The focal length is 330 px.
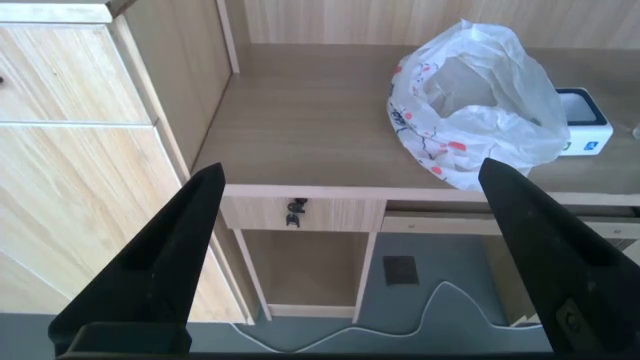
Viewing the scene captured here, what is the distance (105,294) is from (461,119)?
49.5 centimetres

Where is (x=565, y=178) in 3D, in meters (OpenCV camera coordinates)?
(0.392, -0.015, 0.531)

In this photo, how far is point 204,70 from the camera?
561mm

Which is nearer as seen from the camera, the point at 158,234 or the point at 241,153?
the point at 158,234

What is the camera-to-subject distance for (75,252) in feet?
2.21

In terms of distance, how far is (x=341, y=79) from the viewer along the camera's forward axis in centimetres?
69.1

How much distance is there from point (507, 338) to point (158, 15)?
47.66 inches

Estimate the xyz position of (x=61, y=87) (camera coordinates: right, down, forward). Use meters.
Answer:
(-0.313, -0.120, 0.387)

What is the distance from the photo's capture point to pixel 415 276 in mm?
1132

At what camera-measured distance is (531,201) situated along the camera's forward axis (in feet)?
0.33

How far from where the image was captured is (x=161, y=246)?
3.50 inches

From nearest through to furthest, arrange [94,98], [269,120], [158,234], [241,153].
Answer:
[158,234] < [94,98] < [241,153] < [269,120]

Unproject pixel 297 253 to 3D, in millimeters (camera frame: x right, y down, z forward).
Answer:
(-81, 211, 1051)

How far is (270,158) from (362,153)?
15.4cm

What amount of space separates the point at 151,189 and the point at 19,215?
278 millimetres

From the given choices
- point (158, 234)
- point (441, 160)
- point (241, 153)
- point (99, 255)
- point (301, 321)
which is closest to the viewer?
point (158, 234)

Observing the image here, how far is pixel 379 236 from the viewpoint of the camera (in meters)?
1.22

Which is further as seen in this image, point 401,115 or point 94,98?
point 401,115

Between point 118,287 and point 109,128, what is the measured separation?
438mm

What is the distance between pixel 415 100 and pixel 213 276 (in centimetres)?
56.2

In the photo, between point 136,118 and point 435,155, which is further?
point 435,155

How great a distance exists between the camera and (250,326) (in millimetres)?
1024

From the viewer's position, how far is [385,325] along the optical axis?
40.96 inches
